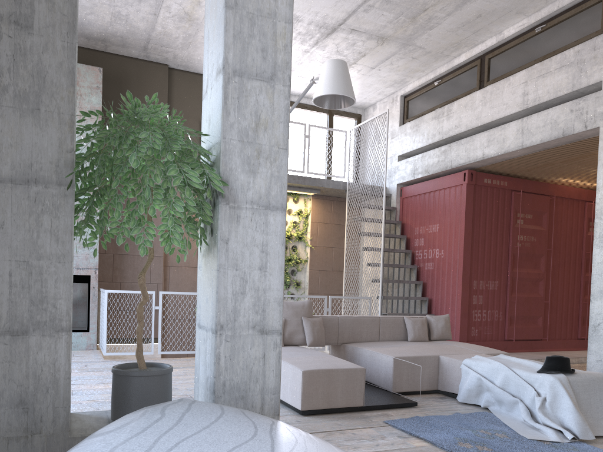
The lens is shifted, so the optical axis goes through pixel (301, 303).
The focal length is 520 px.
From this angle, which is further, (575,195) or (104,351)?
(575,195)

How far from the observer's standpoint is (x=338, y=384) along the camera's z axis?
15.5 ft

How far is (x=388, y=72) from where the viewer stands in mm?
9446

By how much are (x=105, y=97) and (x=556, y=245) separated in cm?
858

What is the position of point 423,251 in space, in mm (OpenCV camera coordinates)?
(2281, -979, 9687)

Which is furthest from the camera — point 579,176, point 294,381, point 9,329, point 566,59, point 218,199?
point 579,176

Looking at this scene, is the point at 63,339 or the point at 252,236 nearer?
the point at 63,339

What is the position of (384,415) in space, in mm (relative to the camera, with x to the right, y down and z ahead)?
(764, 1028, 4736)

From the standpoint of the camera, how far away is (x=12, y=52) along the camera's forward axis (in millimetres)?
2437

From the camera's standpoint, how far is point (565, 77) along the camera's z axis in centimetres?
681

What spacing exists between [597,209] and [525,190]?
2.95 meters

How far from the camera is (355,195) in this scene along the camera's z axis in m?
10.8

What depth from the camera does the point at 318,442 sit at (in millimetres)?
2185

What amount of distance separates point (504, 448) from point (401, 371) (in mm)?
1876

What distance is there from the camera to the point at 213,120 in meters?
3.03

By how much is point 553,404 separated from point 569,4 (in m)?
5.58

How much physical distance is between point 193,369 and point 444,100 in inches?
252

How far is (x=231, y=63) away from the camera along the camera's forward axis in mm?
2866

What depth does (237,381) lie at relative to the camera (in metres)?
2.96

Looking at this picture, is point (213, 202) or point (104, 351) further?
point (104, 351)

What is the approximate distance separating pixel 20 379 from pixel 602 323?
20.6ft

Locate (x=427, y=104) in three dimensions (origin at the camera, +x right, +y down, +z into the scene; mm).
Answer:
(2348, -3707, 9600)

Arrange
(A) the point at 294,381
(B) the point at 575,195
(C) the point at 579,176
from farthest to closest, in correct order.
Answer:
1. (B) the point at 575,195
2. (C) the point at 579,176
3. (A) the point at 294,381
